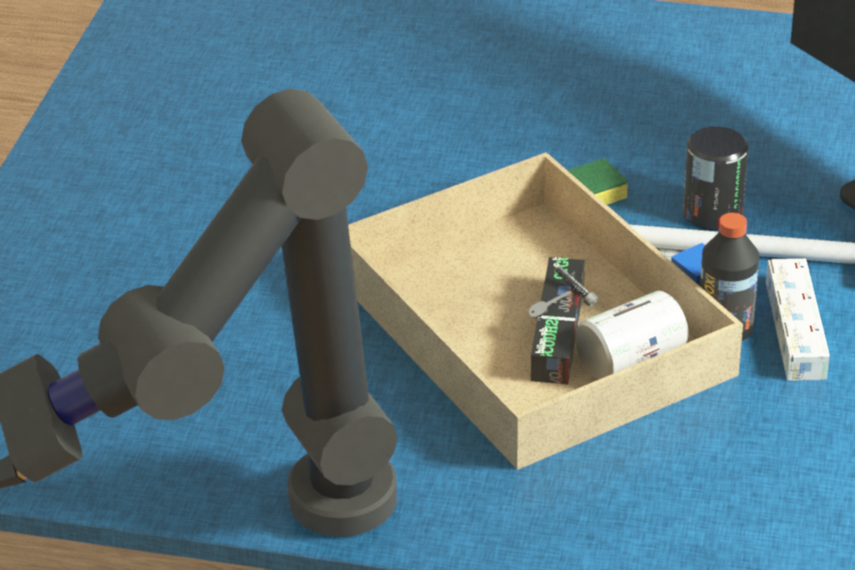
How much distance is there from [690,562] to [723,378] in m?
0.30

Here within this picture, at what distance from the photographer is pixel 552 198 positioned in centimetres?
295.1

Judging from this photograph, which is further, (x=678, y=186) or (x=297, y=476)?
(x=678, y=186)

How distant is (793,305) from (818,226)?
0.695 feet

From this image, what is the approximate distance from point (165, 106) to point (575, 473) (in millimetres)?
892

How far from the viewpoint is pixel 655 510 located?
2.54 metres

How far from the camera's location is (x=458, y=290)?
283.9 centimetres

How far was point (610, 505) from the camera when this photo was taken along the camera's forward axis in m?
2.54

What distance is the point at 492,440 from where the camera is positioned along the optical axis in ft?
8.61

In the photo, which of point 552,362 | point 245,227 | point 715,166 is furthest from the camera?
point 715,166

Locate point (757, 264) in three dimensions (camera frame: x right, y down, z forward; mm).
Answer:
(376, -23, 2709)

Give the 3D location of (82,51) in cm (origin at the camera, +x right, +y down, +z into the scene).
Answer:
(-47.6, -32.3, 328.0)

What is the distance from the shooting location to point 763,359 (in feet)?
8.97

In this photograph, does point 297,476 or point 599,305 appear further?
point 599,305

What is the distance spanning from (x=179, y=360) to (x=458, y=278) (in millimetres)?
733

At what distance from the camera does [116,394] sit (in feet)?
7.24

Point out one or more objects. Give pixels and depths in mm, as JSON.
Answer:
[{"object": "bolt", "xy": [577, 287], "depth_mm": 2761}, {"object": "can", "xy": [631, 334], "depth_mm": 2666}]

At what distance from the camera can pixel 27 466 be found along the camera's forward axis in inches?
87.06
